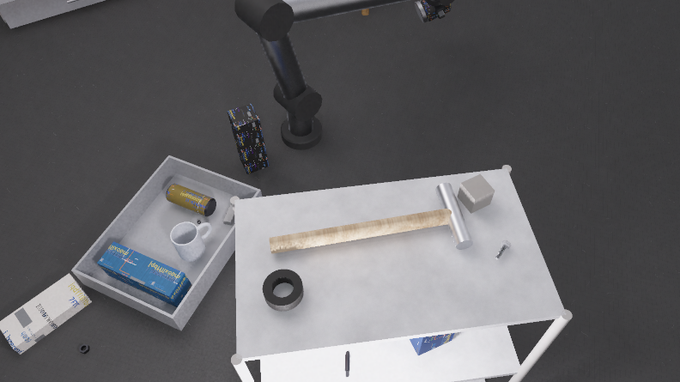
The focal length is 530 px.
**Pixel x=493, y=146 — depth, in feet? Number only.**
5.3

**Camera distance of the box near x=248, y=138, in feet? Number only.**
4.8

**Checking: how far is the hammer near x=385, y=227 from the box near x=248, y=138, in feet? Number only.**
2.4

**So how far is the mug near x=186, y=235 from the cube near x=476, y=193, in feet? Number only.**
2.8

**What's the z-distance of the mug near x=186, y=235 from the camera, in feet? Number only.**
4.6

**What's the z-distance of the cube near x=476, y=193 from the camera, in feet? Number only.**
2.7

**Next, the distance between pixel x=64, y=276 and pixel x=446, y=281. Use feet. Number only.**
3.3

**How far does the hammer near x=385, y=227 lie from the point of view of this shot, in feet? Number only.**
2.7

